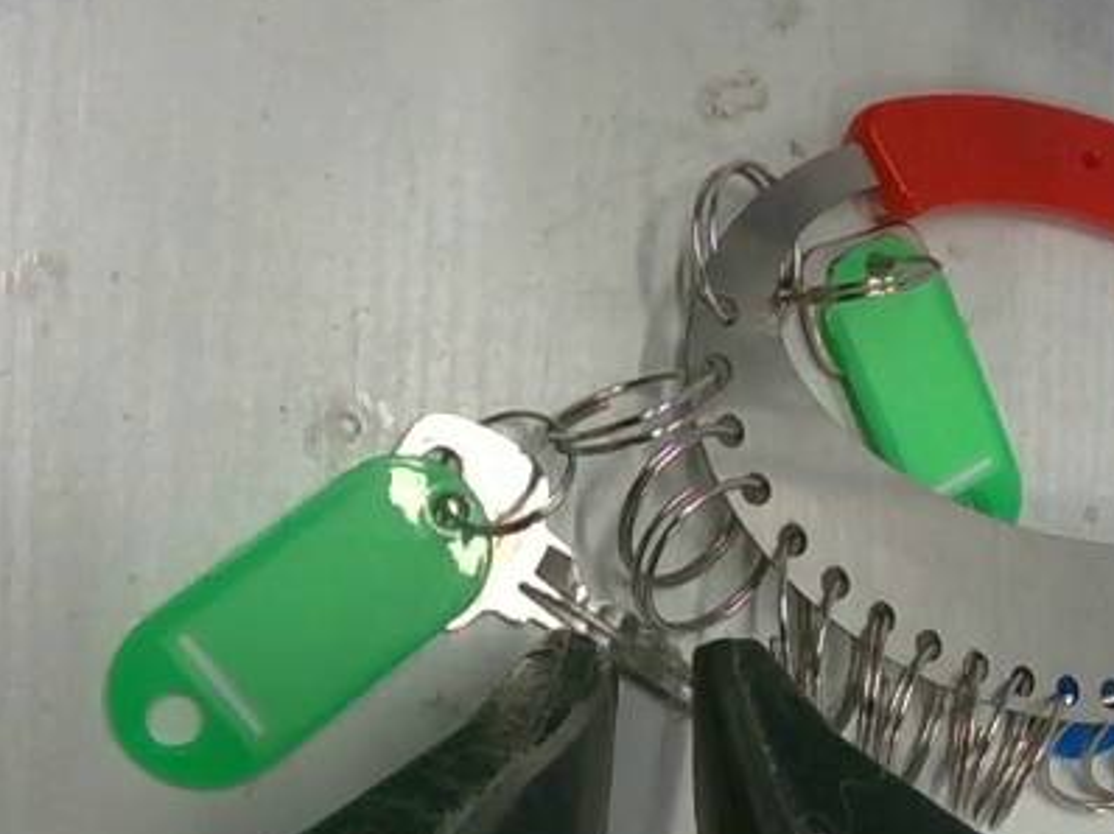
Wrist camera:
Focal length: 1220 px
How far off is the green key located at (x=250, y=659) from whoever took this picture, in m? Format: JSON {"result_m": 0.143}
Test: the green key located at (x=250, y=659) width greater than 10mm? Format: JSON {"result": true}
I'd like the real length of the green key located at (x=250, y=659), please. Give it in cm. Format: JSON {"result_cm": 5.0}
